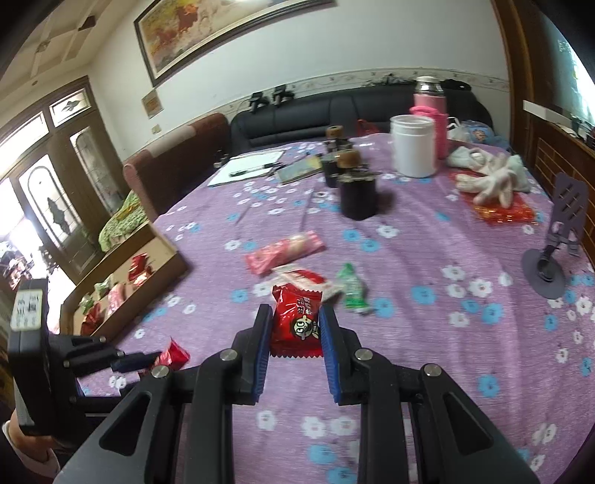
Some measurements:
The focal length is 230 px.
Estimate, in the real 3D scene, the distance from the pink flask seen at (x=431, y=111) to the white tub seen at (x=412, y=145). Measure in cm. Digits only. 11.6
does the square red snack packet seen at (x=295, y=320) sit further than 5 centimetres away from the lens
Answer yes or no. Yes.
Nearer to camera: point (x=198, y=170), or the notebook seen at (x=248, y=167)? notebook seen at (x=248, y=167)
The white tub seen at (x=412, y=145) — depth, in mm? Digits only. 328
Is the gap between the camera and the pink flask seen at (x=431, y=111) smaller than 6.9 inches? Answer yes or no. No.
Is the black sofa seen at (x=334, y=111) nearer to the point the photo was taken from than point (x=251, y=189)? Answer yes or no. No.
